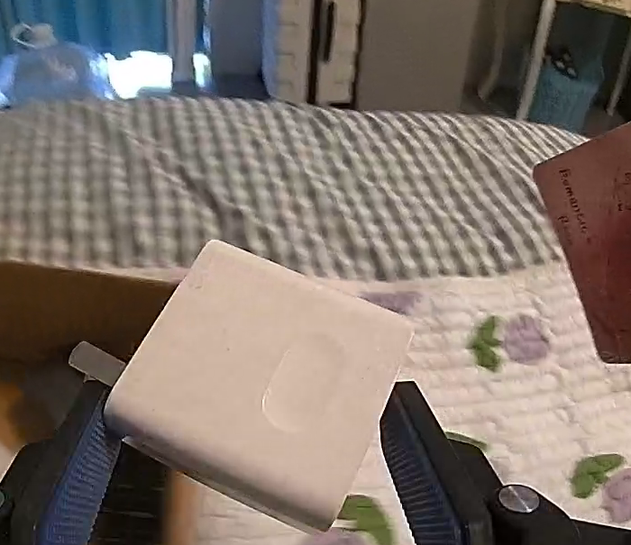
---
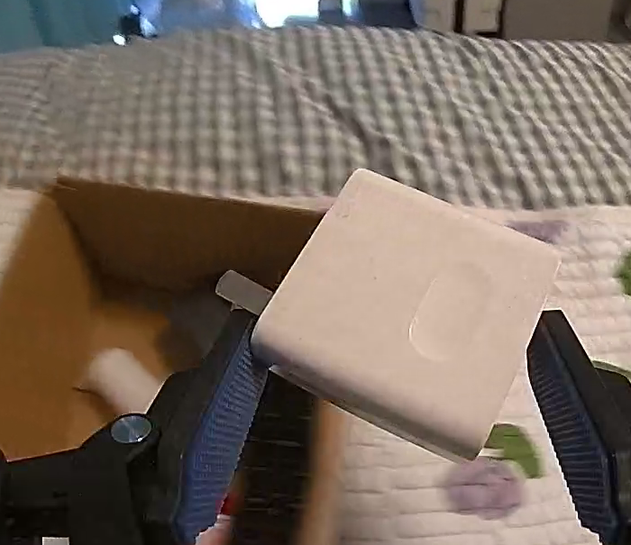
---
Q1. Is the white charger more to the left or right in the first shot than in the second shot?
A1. left

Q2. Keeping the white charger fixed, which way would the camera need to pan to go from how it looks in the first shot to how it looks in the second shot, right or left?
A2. left

